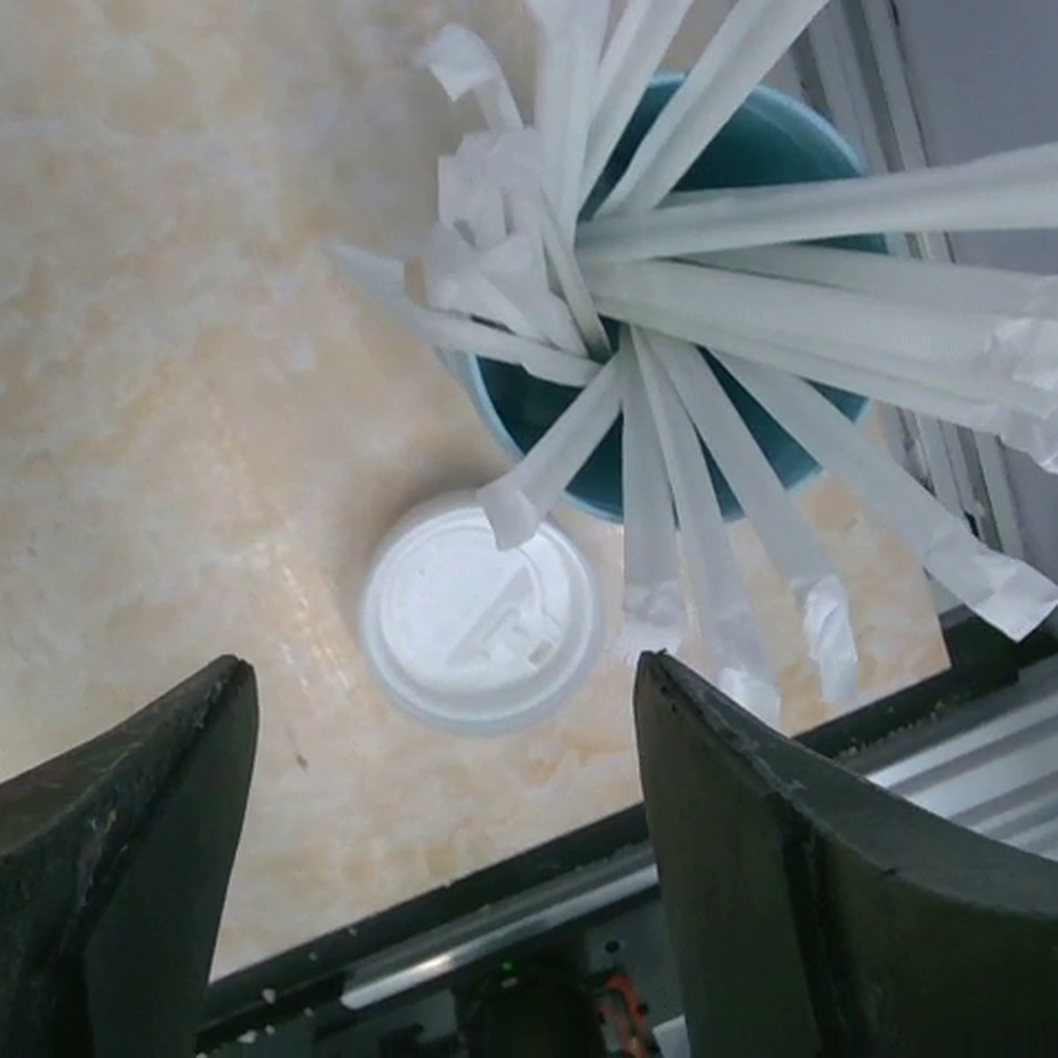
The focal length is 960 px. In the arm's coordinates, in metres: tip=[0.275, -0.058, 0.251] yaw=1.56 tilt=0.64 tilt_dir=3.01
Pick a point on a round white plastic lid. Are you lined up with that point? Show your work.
Round white plastic lid: pixel (479, 616)
Spot straight below the gripper: (402, 446)
Error right in the picture ≈ 0.028 m
Error up in the picture ≈ -0.062 m
Picture right, in the arm's axes = (cos(yaw), sin(yaw)) = (cos(1.56), sin(1.56)) = (0.011, 1.000)
Picture up, in the arm's axes = (-sin(yaw), cos(yaw)) = (-1.000, 0.011)
Move = error right · picture right + error up · picture up = 0.028 · (0.011, 1.000) + (-0.062) · (-1.000, 0.011) = (0.062, 0.027) m
New position = tip + move = (0.275, -0.058) + (0.062, 0.027) = (0.337, -0.031) m
Length of the move = √(0.062² + 0.027²) = 0.068 m
Lined up (within 0.02 m)? 0.068 ≥ 0.02, so no
